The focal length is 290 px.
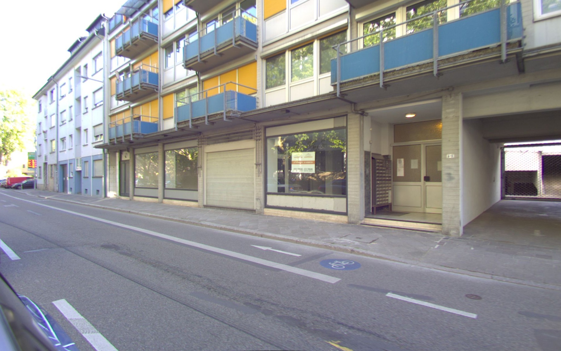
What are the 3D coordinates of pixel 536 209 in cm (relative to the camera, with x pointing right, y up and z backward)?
(1056, -139, -1182)

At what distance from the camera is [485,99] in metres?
7.05

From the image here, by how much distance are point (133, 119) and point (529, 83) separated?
1973cm

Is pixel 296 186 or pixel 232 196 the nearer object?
pixel 232 196

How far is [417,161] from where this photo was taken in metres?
9.91

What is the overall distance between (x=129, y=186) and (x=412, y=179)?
677 inches

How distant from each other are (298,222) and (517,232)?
18.9ft

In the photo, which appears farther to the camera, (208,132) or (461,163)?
(208,132)

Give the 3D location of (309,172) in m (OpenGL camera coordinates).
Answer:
(1.14, 0.08, -9.98)

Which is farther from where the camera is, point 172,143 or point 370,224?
point 172,143

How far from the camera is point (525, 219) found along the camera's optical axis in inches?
362

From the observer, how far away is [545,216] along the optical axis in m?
9.77

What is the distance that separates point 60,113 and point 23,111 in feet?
205

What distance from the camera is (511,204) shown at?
14.2m

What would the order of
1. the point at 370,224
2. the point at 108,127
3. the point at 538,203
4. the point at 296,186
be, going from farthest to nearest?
1. the point at 108,127
2. the point at 296,186
3. the point at 538,203
4. the point at 370,224

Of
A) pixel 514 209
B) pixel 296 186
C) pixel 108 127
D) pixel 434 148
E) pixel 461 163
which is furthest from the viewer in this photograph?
pixel 108 127

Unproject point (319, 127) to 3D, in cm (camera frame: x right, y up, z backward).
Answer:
(143, 151, -970)

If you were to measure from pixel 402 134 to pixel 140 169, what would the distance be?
16561 mm

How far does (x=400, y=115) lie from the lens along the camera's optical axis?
9216 mm

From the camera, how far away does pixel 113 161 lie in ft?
72.6

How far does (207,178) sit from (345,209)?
23.8 ft

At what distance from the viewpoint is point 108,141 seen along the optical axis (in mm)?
22022

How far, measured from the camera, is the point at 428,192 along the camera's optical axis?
9682 millimetres
